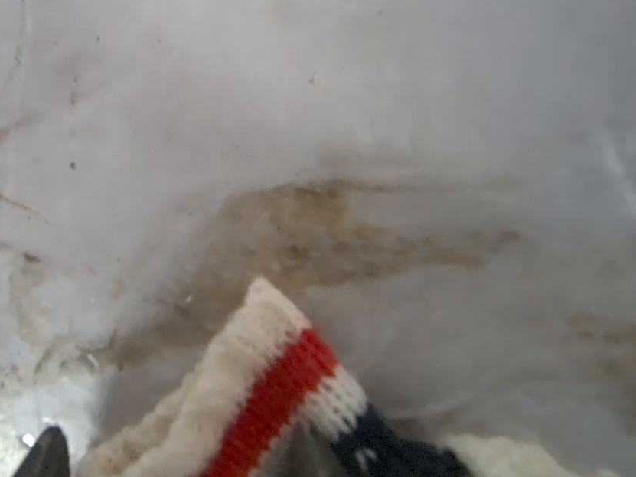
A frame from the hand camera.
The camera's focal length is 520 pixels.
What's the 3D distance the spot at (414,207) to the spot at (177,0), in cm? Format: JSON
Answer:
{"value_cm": 6.2}
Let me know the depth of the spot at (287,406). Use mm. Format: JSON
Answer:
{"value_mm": 104}
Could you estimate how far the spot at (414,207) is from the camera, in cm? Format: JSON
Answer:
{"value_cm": 11.0}
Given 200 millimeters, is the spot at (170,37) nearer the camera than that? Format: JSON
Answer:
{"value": true}
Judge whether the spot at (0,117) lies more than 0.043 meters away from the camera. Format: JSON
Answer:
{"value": true}
